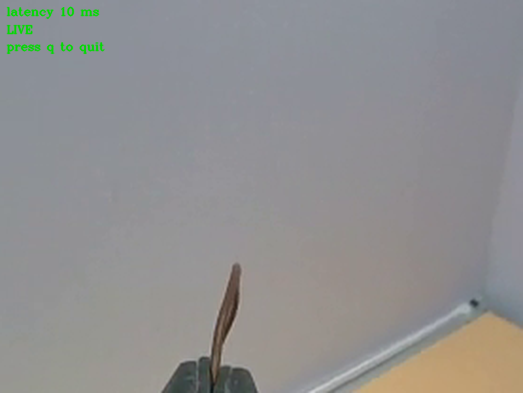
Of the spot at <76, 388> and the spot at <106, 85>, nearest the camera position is the spot at <106, 85>.
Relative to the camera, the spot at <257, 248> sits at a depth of 72 cm.
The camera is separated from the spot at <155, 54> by 57 cm.
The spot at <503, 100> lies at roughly 89 cm from the camera.
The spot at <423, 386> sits 87 cm from the camera.
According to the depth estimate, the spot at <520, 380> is 87 cm from the camera.
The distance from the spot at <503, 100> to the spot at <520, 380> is 33 cm.
